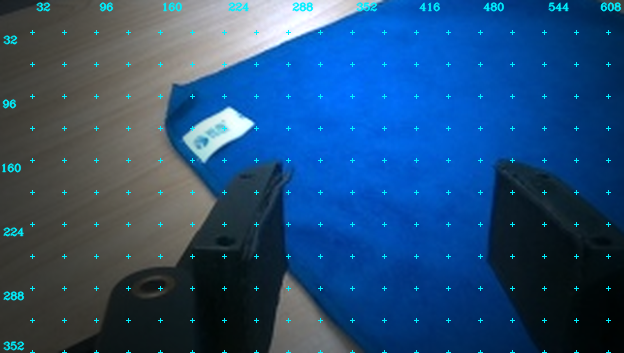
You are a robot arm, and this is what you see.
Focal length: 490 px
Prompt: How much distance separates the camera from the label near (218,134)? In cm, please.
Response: 25.7 cm.

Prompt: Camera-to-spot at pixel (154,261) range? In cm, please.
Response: 21.7 cm.

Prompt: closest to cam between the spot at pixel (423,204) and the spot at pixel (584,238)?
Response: The spot at pixel (584,238).

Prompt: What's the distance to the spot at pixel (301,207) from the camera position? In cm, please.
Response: 23.1 cm.

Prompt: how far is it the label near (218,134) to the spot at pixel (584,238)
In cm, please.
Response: 21.1 cm.

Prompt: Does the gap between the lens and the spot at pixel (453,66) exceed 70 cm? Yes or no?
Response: No.

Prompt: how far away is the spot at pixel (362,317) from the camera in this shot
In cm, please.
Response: 19.7 cm.

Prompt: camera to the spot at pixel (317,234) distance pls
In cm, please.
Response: 22.2 cm.

